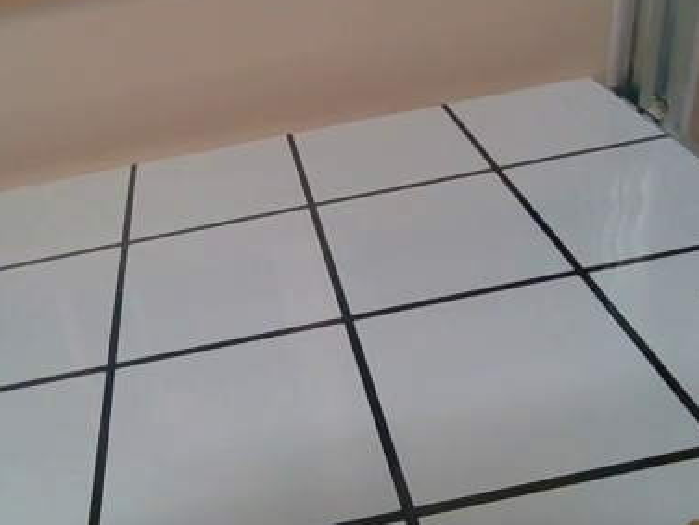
closer one (the spot at 586,104, the spot at 588,329): The spot at 588,329
the spot at 338,305 distance from viewpoint: 12.4 inches
the spot at 584,399 camera depth: 10.0 inches
depth to the spot at 638,310: 11.5 inches
